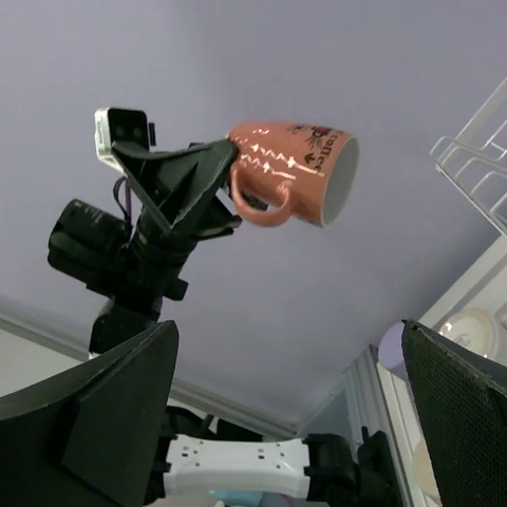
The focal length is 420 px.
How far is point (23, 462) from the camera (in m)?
0.06
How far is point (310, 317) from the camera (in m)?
0.81
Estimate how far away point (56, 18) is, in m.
0.55
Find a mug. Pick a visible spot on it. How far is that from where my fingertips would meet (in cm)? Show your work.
Where the fingertips would meet: pixel (288, 310), depth ≈ 14.9 cm
Mug: pixel (297, 166), depth ≈ 25.8 cm
Forward = object depth − fingertip depth = 25.8 − 14.9 = 10.9 cm
Right of the fingertips ≈ 0.4 cm
Down from the fingertips ≈ -7.6 cm
Straight-line distance = √(forward² + right² + down²) = √(10.9² + 0.4² + (-7.6)²) = 13.3 cm
